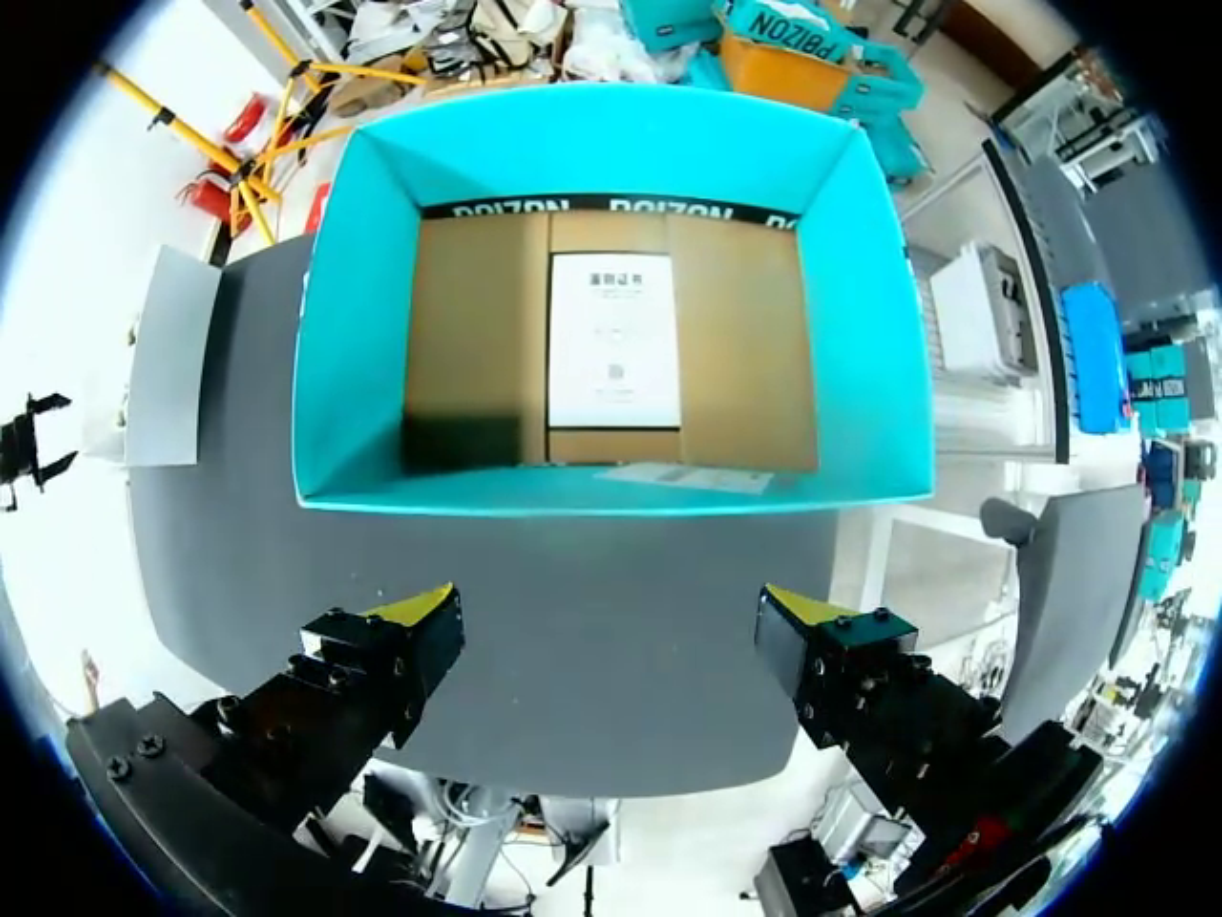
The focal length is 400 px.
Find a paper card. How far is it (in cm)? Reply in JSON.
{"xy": [613, 344], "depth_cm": 34.8}
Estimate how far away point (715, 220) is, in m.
0.34
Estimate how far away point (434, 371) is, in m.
0.34
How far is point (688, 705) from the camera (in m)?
0.36
